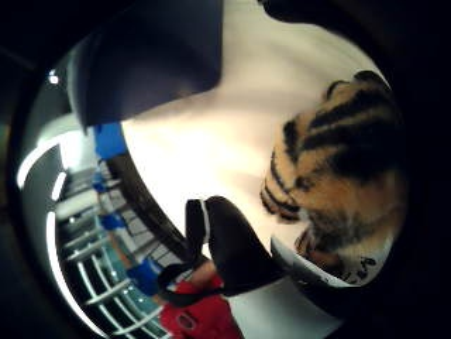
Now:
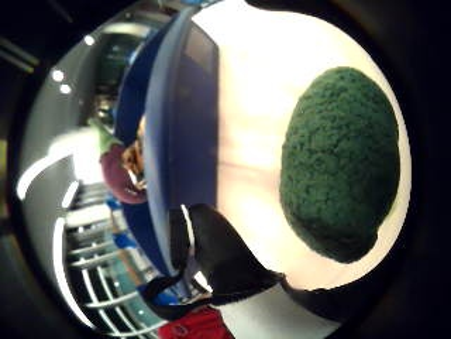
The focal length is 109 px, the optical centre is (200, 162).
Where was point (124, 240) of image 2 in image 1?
[113, 222]
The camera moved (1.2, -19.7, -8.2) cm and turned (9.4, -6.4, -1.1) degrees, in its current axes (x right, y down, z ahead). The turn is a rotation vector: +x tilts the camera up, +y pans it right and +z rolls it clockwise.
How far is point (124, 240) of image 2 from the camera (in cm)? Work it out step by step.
In image 1: (113, 222)
Lens distortion: too large to triangulate
Depth by eye ≈ 133.8 cm
